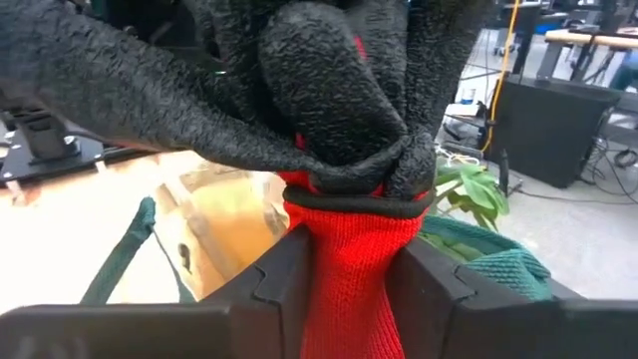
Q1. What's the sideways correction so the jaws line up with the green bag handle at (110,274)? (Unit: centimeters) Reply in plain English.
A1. Measured sideways from the fingers, the position of the green bag handle at (110,274) is 12.6 cm to the left.

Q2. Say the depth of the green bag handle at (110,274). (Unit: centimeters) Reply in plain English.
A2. The z-distance from the camera to the green bag handle at (110,274) is 17.9 cm.

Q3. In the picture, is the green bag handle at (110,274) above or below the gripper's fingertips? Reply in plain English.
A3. In the picture, the green bag handle at (110,274) is below the gripper's fingertips.

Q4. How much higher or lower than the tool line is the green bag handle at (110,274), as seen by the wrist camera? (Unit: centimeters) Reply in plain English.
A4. In the gripper's frame, the green bag handle at (110,274)'s up/down displacement from the approach line is 5.6 cm down.

